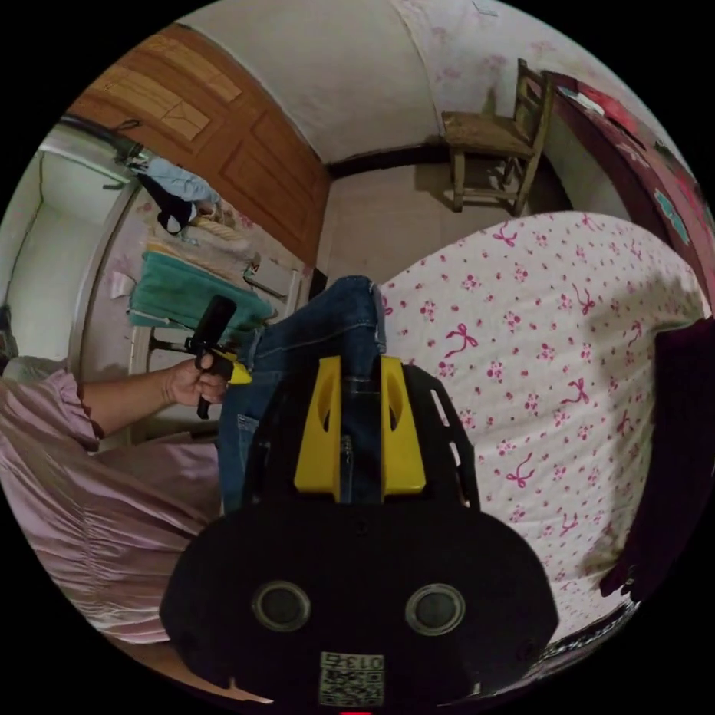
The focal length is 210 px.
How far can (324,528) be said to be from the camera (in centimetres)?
4.3

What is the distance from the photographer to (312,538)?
0.133ft

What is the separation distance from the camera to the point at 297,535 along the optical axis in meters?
0.041

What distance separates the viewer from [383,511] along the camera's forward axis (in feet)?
0.155

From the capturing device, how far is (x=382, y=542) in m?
0.040

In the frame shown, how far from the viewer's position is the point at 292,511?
0.152 feet
